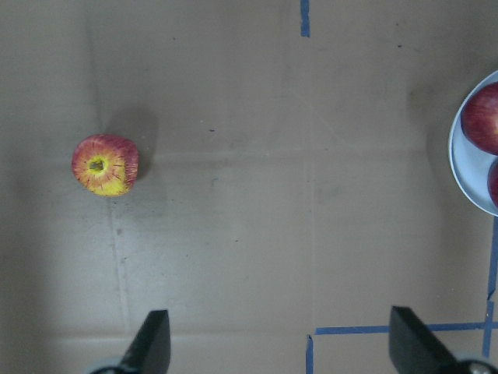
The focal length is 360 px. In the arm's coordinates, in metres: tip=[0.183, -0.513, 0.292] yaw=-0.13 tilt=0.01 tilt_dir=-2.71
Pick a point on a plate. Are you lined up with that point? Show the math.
Plate: at (471, 163)
Where the gripper would land: (264, 209)
Offset right in the picture ≈ 0.246 m
Offset up in the picture ≈ 0.050 m
Picture right, in the arm's axes = (cos(yaw), sin(yaw)) = (cos(-0.13), sin(-0.13)) = (0.992, -0.130)
Picture up, in the arm's axes = (-sin(yaw), cos(yaw)) = (0.130, 0.992)
Move = offset right * picture right + offset up * picture up = 0.246 * (0.992, -0.130) + 0.050 * (0.130, 0.992) = (0.251, 0.018) m
Target = tip + move = (0.183, -0.513) + (0.251, 0.018) = (0.434, -0.495) m
Distance to move = sqrt(0.251^2 + 0.018^2) = 0.252 m
Lined up (within 0.02 m)? 0.252 >= 0.02, so no
